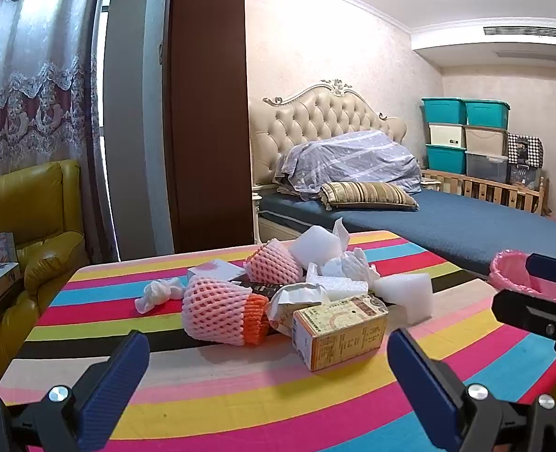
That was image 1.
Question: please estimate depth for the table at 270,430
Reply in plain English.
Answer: The camera depth at the table at 270,430 is 0.21 m.

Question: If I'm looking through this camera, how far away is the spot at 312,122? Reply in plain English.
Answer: The spot at 312,122 lies at roughly 2.35 m from the camera.

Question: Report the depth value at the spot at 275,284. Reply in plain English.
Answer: The camera depth at the spot at 275,284 is 0.41 m.

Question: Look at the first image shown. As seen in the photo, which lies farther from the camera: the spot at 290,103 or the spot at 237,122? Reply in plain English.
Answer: From the camera's viewpoint, the farther of the spot at 290,103 and the spot at 237,122 is the spot at 290,103.

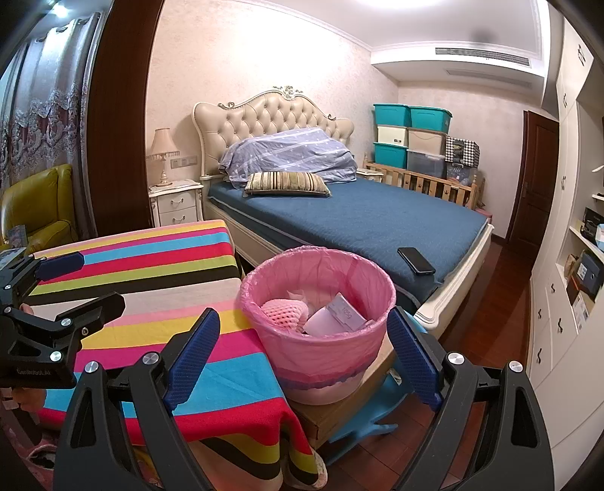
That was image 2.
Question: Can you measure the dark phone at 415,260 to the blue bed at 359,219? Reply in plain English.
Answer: The real-world distance between the dark phone at 415,260 and the blue bed at 359,219 is approximately 0.45 m.

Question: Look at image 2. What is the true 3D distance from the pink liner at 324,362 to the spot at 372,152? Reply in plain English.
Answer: As the crow flies, the pink liner at 324,362 to the spot at 372,152 is 3.71 m.

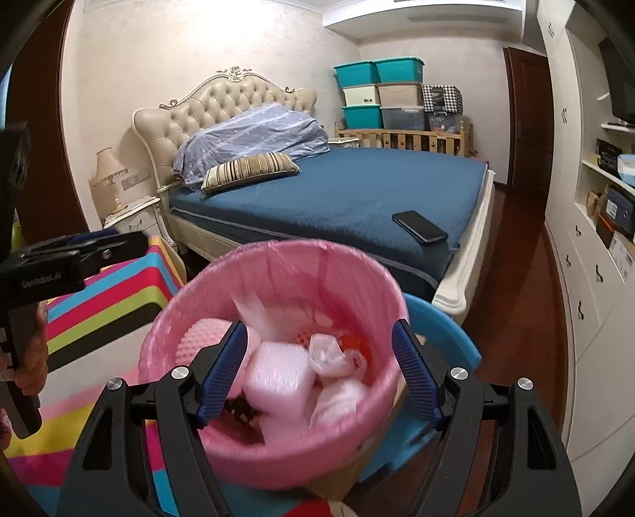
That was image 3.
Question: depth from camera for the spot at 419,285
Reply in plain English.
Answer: The picture puts the spot at 419,285 at a depth of 0.57 m.

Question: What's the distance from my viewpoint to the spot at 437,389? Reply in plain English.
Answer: By my estimate, the spot at 437,389 is 0.07 m from the camera.

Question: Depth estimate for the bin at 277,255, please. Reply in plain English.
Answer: The bin at 277,255 has a depth from the camera of 0.28 m.

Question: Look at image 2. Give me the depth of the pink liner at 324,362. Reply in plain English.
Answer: The camera is separated from the pink liner at 324,362 by 0.26 m.

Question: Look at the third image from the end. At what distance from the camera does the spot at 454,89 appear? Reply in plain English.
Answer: The z-distance from the camera to the spot at 454,89 is 3.53 m.

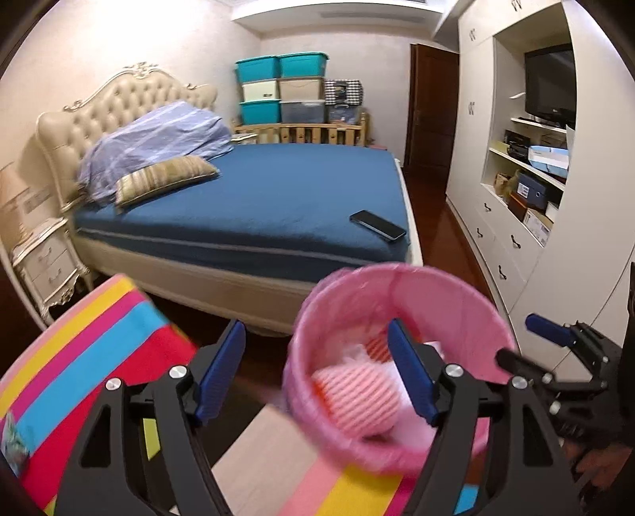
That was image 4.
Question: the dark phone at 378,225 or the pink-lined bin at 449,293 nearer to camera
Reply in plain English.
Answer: Between the dark phone at 378,225 and the pink-lined bin at 449,293, the one more in the foreground is the pink-lined bin.

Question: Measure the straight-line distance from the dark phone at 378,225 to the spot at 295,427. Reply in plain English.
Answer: The distance separating the dark phone at 378,225 and the spot at 295,427 is roughly 0.61 m.

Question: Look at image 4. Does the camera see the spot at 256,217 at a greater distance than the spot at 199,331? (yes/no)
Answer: no

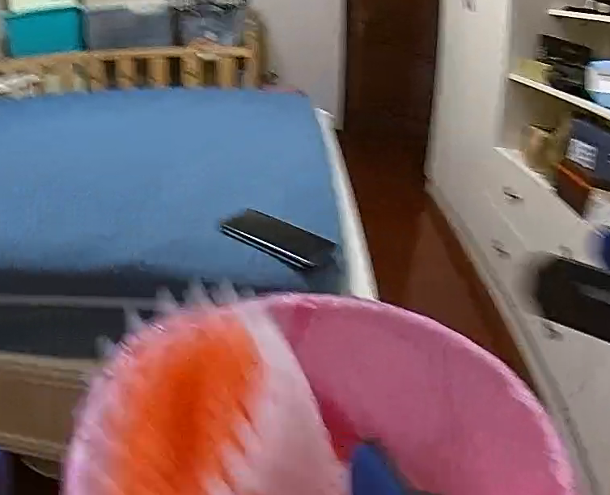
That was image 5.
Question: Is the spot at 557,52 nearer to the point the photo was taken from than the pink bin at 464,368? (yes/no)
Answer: no

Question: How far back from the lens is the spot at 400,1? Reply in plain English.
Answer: By my estimate, the spot at 400,1 is 3.30 m from the camera.

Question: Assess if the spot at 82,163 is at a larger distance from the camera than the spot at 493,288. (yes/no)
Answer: no

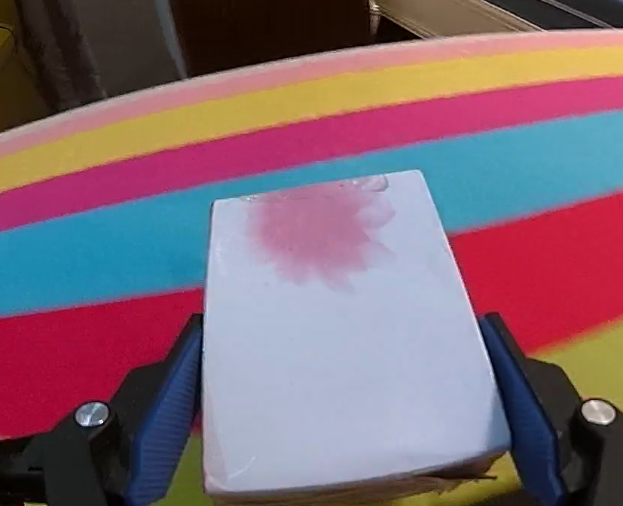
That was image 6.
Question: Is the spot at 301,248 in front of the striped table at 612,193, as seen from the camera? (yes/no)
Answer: yes

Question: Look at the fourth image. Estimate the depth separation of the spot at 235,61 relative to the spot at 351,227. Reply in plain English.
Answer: Along the optical axis, the spot at 235,61 is offset behind the spot at 351,227 by 1.71 m.

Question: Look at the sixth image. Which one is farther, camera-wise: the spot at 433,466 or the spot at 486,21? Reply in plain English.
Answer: Given the spot at 433,466 and the spot at 486,21, the farther one from the lens is the spot at 486,21.

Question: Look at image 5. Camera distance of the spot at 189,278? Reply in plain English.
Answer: Seen from the camera, the spot at 189,278 lies at a depth of 0.64 m.

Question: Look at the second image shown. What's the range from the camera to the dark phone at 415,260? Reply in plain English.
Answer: The camera depth at the dark phone at 415,260 is 0.73 m.

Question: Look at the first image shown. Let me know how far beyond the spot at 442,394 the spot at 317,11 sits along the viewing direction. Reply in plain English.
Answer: From the viewpoint, the spot at 317,11 is farther than the spot at 442,394 by approximately 2.27 m.

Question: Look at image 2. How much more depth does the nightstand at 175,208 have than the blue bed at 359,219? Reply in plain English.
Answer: The distance from the camera to the nightstand at 175,208 exceeds that to the blue bed at 359,219 by 0.48 m.

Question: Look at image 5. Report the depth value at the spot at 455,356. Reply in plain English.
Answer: Relative to the camera, the spot at 455,356 sits at a depth of 0.28 m.

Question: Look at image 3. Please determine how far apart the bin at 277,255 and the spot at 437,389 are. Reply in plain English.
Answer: The vector from the bin at 277,255 to the spot at 437,389 has a length of 0.24 m.

